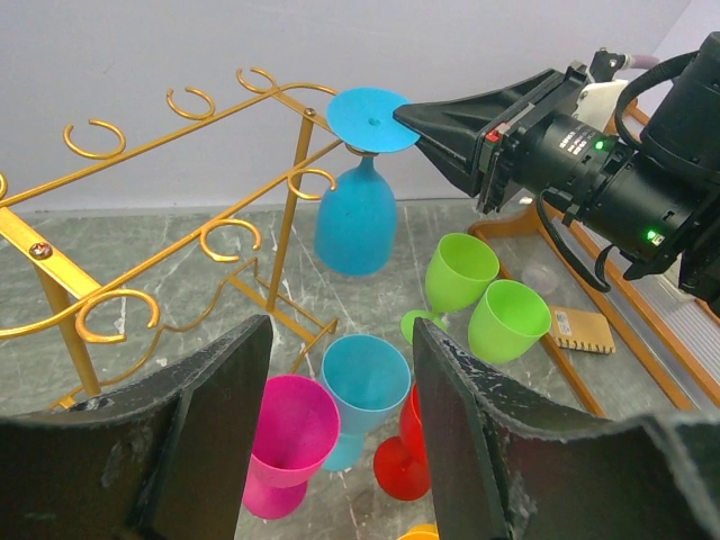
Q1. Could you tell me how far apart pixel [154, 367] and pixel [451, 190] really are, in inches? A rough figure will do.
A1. roughly 26 in

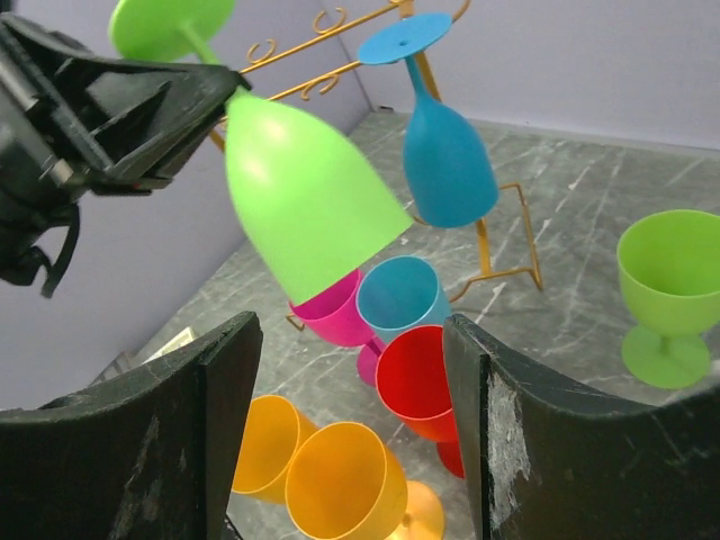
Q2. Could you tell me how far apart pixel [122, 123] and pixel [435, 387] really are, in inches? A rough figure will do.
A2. roughly 13 in

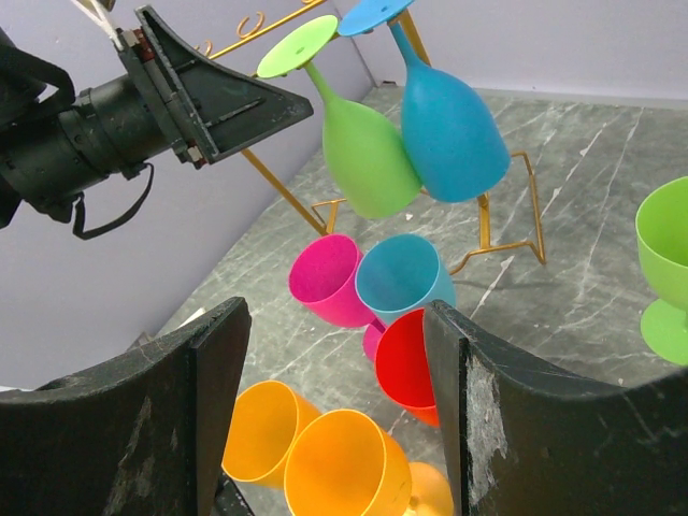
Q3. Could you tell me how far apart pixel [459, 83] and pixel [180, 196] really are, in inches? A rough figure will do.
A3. roughly 23 in

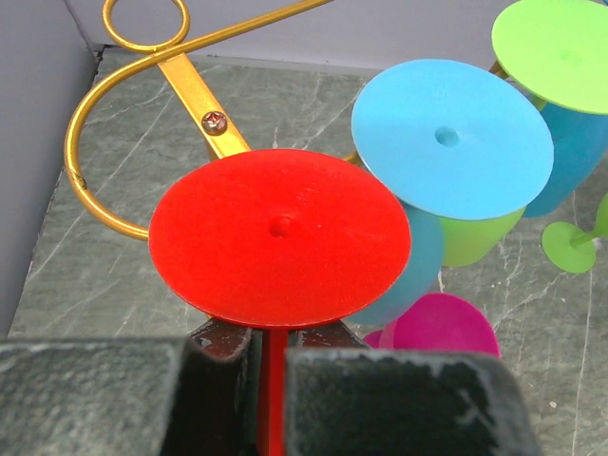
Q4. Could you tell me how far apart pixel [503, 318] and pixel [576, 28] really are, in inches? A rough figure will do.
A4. roughly 15 in

